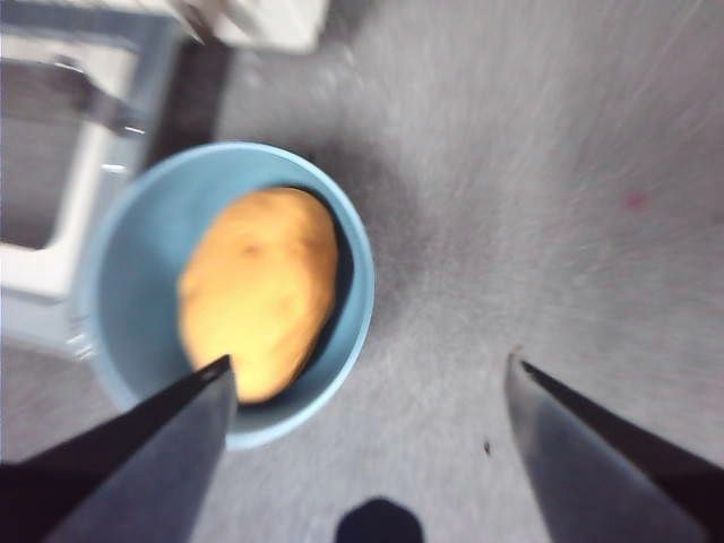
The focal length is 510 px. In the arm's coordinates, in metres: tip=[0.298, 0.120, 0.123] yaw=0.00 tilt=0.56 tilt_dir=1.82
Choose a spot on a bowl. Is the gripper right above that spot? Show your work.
Bowl: pixel (137, 259)
Going straight down, the gripper lands at: (404, 362)
Offset right in the picture ≈ -0.119 m
Offset up in the picture ≈ 0.045 m
Picture right, in the arm's axes = (cos(yaw), sin(yaw)) = (cos(0.00), sin(0.00)) = (1.000, 0.000)
Picture up, in the arm's axes = (-sin(yaw), cos(yaw)) = (0.000, 1.000)
Move = offset right × picture right + offset up × picture up = -0.119 × (1.000, 0.000) + 0.045 × (0.000, 1.000) = (-0.119, 0.045) m
Target = tip + move = (0.298, 0.120) + (-0.119, 0.045) = (0.179, 0.165) m
Length of the move = √((-0.119)² + 0.045²) = 0.127 m
Lined up (within 0.02 m)? 0.127 ≥ 0.02, so no
